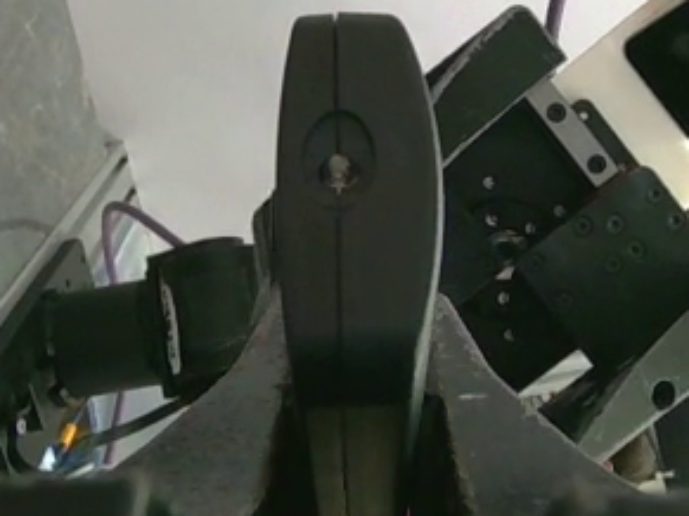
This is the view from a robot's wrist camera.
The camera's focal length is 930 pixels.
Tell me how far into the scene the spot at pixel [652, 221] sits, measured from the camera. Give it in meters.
Looks like 0.273 meters.
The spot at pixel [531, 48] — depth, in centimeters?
Its depth is about 25.6 centimeters.
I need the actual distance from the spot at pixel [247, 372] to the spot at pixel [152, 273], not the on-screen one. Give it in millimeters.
Just about 440 millimeters.
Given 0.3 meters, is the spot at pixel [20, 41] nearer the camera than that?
No.
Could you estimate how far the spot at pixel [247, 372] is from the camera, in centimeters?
The depth is 10.8 centimeters.
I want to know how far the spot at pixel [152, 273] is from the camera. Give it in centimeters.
Close to 53.7 centimeters.
